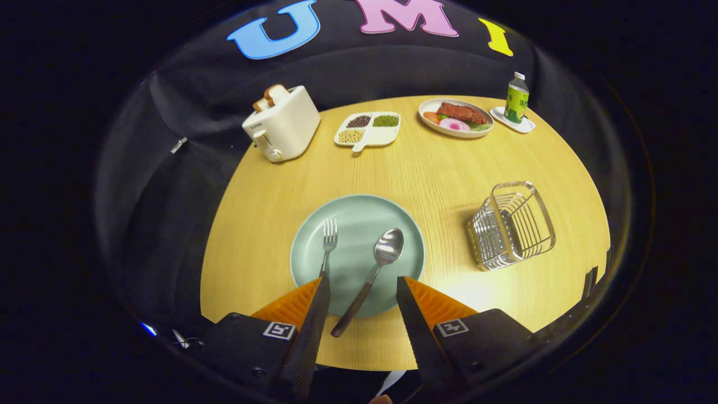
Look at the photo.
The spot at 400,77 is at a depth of forty-three centimetres.
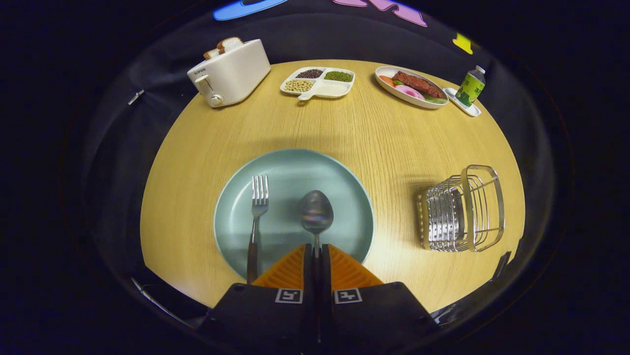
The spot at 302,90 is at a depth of twenty-nine centimetres.
